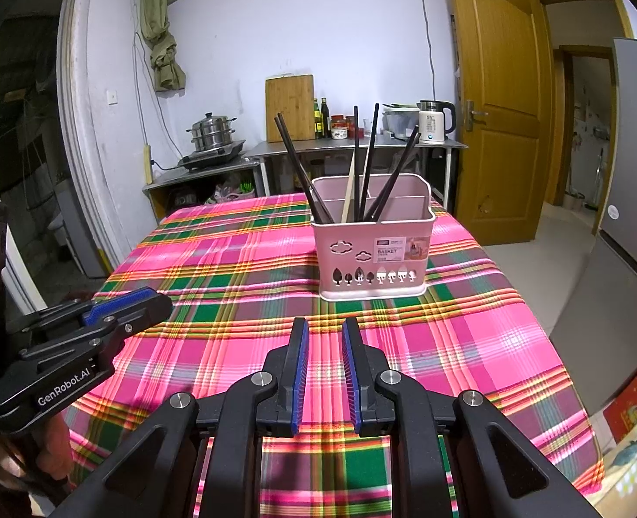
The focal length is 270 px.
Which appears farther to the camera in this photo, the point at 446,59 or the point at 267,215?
the point at 446,59

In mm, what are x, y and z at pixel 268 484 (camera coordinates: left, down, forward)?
(43, 189, 162)

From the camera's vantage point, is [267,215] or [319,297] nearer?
[319,297]

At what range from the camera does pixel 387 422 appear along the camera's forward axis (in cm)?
6.5

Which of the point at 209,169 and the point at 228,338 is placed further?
the point at 209,169

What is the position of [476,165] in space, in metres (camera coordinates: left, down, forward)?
(-0.950, -0.568, 1.339)

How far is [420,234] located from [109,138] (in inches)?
58.98

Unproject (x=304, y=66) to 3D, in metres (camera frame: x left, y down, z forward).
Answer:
(0.095, -1.235, 1.394)

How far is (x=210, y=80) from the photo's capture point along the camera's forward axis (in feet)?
4.62

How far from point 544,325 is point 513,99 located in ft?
4.39

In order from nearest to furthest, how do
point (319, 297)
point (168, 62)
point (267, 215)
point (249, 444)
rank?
point (249, 444) → point (319, 297) → point (267, 215) → point (168, 62)

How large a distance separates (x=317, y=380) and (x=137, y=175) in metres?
1.54

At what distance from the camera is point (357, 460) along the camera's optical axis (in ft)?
0.58

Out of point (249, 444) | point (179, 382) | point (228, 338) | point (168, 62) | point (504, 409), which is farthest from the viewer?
point (168, 62)

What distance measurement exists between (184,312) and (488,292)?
0.44m

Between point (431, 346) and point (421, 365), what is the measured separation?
2.9 cm

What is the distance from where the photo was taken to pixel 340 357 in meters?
0.28

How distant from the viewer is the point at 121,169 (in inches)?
43.21

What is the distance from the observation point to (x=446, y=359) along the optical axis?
0.25 meters

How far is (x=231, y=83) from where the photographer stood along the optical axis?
1.44 meters

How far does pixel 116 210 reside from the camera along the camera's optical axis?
1114 mm

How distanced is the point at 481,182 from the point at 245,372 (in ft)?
5.54

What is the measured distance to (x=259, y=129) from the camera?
5.312 ft
